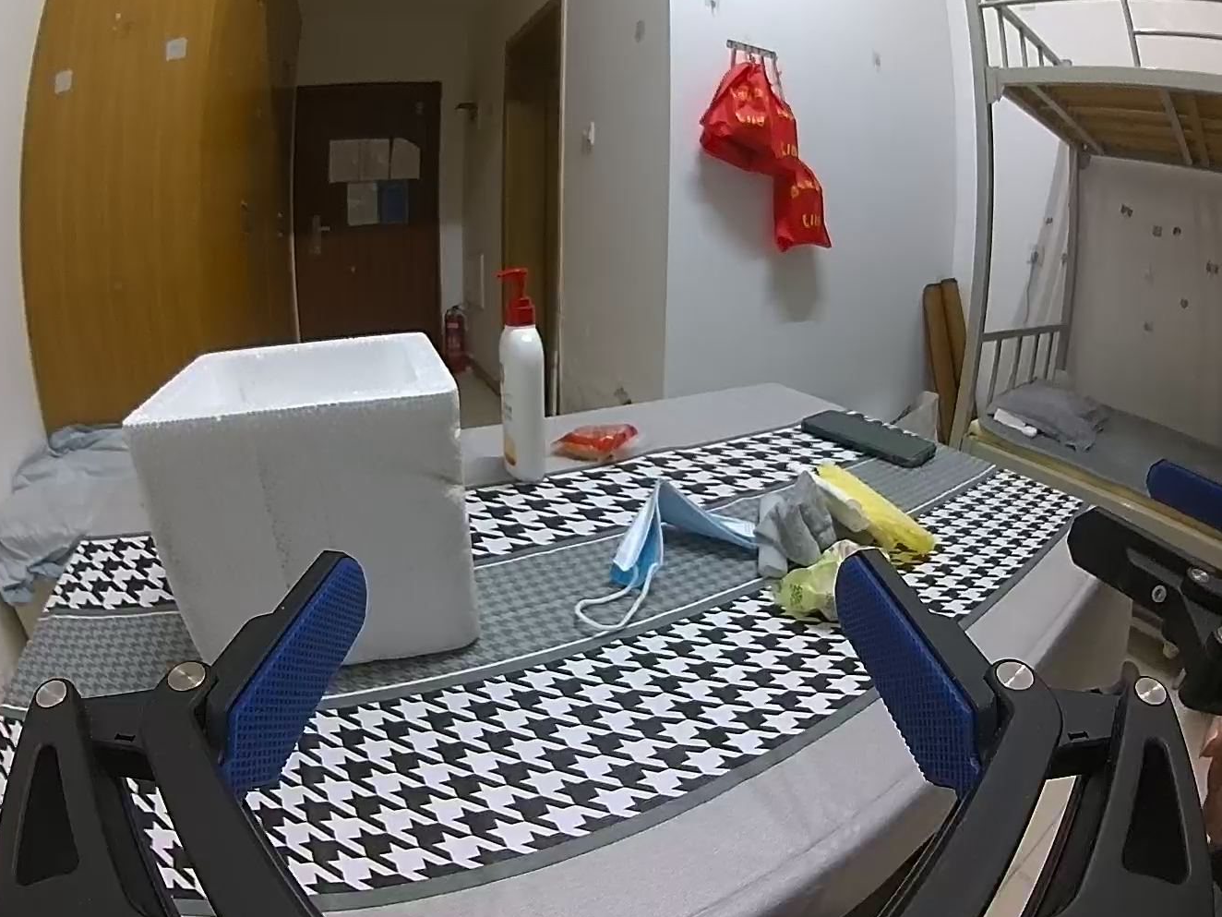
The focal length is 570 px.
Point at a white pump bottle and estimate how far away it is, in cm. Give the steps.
Pixel: (523, 392)
Edges: (519, 267), (525, 481)
Apparent size = sqrt((525 - 519)**2 + (481 - 267)**2) = 214 px
Physical size ~ 20.1 cm
Distance = focal length * physical size / apparent size = 570 * 20.1 / 214 = 53.5 cm
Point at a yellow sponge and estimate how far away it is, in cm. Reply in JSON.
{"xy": [877, 508], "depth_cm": 39.6}
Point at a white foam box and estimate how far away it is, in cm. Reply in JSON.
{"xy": [309, 485], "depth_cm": 24.9}
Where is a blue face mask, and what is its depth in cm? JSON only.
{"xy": [640, 544], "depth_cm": 38.1}
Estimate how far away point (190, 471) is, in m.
0.22
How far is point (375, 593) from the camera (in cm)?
27.7
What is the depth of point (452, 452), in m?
0.28
